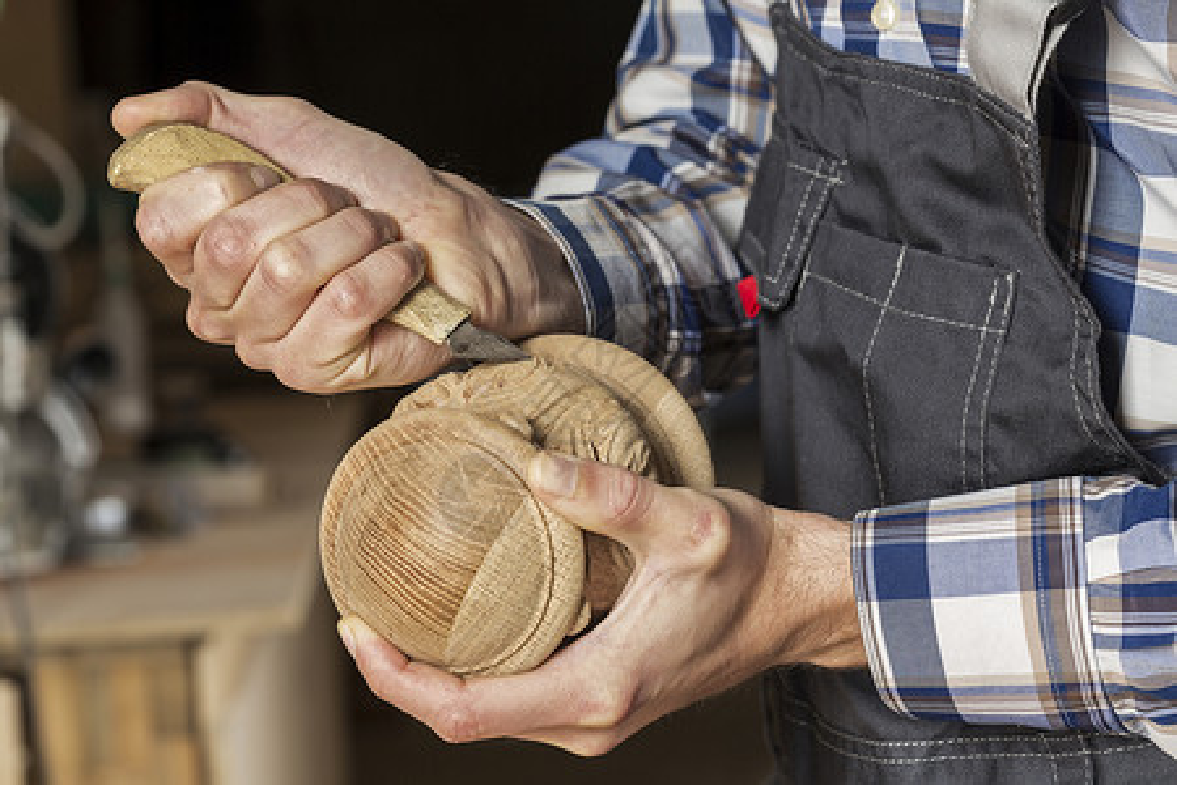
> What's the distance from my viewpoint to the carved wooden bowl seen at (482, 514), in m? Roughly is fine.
0.89 m, roughly.
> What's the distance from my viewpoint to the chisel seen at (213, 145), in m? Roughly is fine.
0.93 m, roughly.
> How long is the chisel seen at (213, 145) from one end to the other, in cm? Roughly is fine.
17 cm, roughly.
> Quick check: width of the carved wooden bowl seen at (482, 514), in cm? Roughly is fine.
10 cm, roughly.
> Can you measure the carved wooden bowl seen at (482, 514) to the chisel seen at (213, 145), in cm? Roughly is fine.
Best guess: 18 cm.
